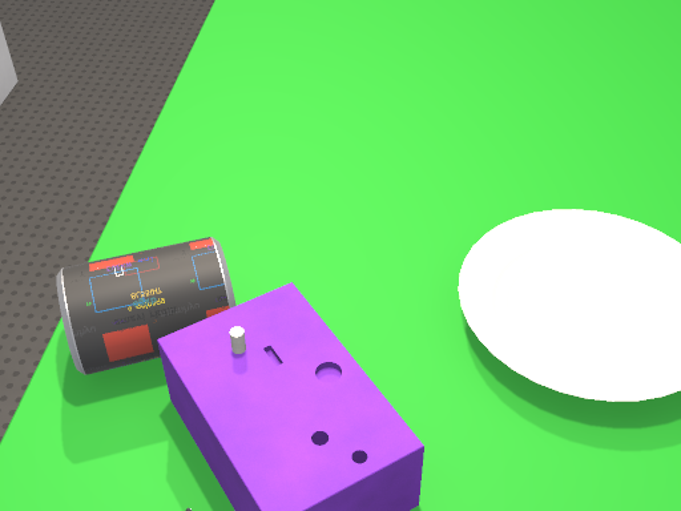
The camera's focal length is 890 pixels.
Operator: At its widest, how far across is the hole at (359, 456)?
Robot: ~1 centimeter
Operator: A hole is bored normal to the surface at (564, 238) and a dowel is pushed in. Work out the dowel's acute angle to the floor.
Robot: ~63°
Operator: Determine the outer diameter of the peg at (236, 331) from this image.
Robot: ~1 centimeter
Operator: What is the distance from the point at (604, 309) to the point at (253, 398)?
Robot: ~28 centimeters
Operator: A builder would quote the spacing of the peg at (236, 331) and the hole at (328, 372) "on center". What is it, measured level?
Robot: ~6 centimeters
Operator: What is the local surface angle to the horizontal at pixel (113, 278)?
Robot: ~9°
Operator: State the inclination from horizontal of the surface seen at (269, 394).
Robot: ~0°
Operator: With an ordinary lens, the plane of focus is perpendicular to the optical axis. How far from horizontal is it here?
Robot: ~47°
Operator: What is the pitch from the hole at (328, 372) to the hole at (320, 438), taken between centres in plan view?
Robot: ~5 centimeters
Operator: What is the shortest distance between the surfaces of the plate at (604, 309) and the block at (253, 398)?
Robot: ~10 centimeters
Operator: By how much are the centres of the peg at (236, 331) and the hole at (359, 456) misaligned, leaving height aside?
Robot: ~11 centimeters
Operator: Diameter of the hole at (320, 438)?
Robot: ~1 centimeter
